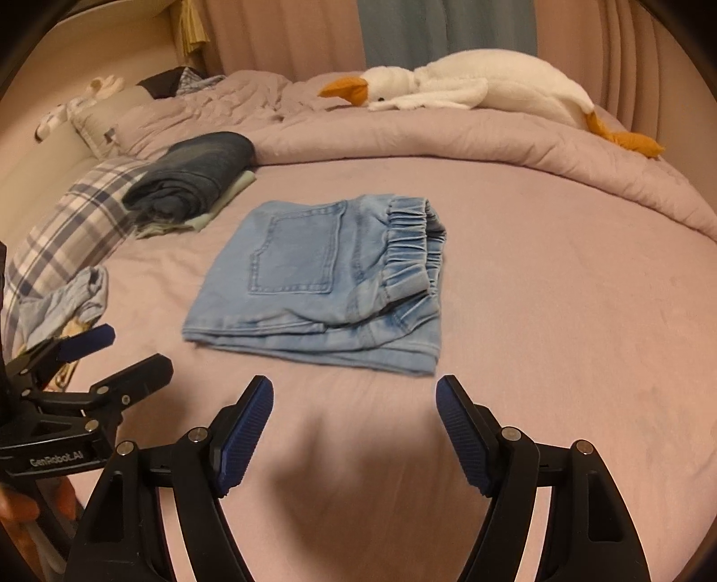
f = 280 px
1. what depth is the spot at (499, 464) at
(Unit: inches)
Approximately 2.4 inches.
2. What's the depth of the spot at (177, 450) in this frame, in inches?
Around 2.3 inches.
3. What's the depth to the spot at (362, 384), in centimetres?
19.1 centimetres or so.
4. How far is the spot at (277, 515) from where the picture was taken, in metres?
About 0.135 metres.
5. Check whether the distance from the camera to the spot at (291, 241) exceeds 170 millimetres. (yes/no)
Yes.
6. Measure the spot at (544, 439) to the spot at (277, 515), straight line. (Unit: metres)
Around 0.182 metres.
